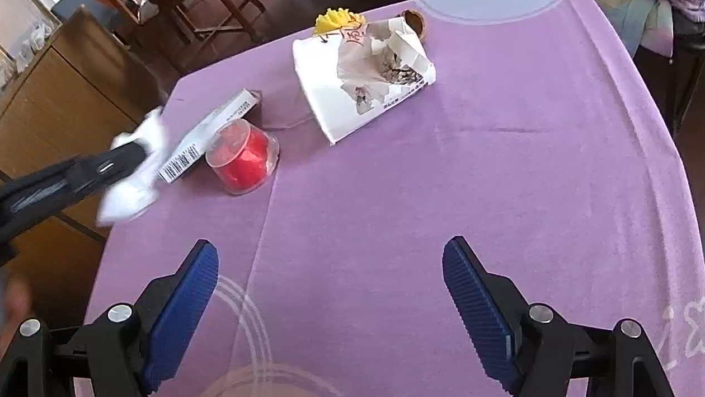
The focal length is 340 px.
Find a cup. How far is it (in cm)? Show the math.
Location: (244, 158)
Endpoints: (219, 181), (262, 130)
Span in pixels = √((262 − 219)² + (181 − 130)²) = 67 px
Real span ≈ 5.1 cm
Distance from the camera = focal length × real span ÷ span in pixels = 340 × 5.1 ÷ 67 = 25.9 cm
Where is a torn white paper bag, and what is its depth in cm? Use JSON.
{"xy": [358, 74], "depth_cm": 22.0}
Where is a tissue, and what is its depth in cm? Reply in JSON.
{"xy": [129, 195], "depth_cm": 17.6}
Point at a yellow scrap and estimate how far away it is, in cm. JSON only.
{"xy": [336, 19], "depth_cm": 26.4}
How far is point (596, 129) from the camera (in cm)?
15.3
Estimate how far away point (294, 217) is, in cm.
21.8
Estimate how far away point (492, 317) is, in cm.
7.1
